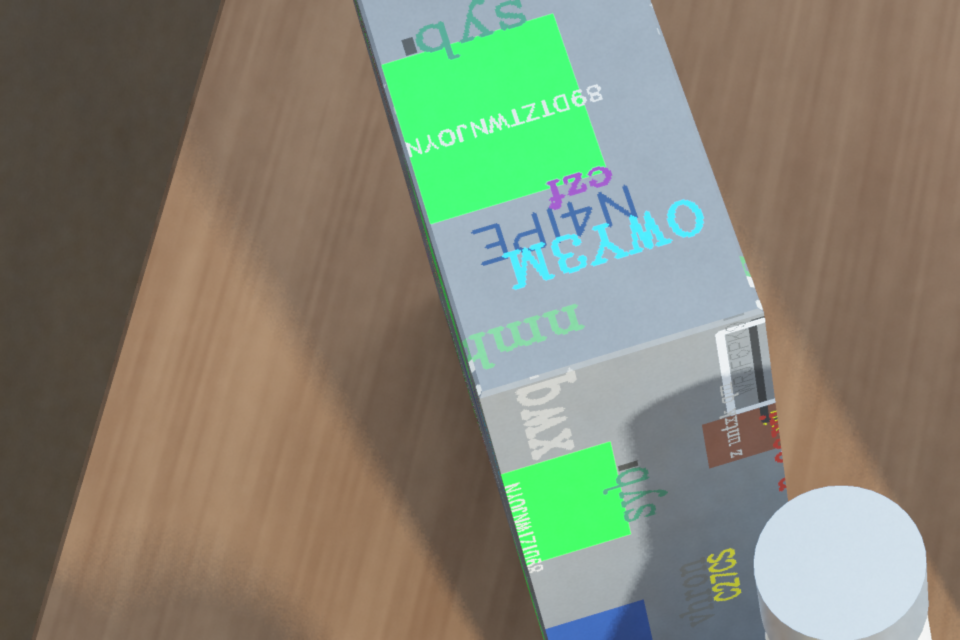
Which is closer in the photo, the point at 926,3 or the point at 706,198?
the point at 706,198

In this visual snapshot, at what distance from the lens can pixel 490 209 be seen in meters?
0.647

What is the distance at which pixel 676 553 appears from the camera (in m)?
0.702

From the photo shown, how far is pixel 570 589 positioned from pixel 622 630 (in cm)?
2.7

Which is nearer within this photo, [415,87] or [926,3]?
[415,87]

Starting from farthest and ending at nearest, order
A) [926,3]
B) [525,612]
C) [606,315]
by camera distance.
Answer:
[926,3], [525,612], [606,315]

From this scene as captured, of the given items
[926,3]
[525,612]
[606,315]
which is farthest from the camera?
[926,3]

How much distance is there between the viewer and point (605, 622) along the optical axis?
2.364ft

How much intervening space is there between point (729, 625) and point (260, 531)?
182mm

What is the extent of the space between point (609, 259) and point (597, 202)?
13 mm

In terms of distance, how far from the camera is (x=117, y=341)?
1.320m

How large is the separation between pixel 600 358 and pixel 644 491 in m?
0.055

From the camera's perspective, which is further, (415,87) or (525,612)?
(525,612)

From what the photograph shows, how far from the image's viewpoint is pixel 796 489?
86.8 centimetres

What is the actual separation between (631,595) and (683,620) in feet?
0.070

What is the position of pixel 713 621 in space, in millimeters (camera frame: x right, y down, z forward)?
(50, 64, 734)

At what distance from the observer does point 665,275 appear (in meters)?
0.635

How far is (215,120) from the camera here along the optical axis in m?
0.948

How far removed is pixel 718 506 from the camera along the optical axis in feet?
2.262

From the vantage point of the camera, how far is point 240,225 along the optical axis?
3.051 ft

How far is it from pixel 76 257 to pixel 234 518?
39.4cm

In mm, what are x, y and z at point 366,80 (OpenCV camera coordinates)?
(-31, -66, 948)

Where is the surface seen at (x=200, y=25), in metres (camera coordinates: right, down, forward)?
(-0.111, -0.117, 1.374)
